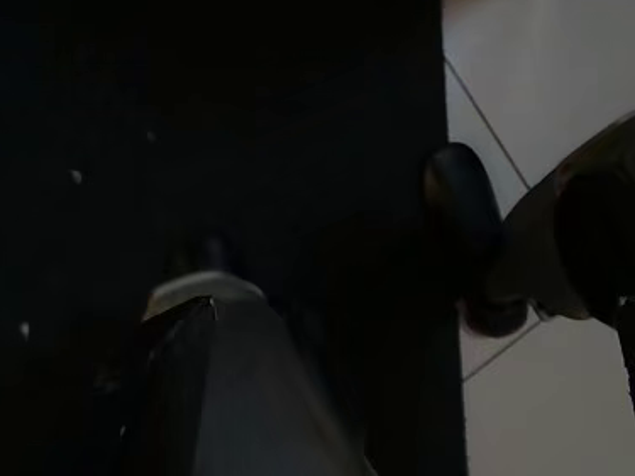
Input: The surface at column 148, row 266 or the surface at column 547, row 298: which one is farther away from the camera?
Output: Farther: the surface at column 148, row 266
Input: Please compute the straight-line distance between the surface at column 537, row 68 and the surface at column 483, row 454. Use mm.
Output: Just about 380 millimeters.
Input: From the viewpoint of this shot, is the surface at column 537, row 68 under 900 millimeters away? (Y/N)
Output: Y
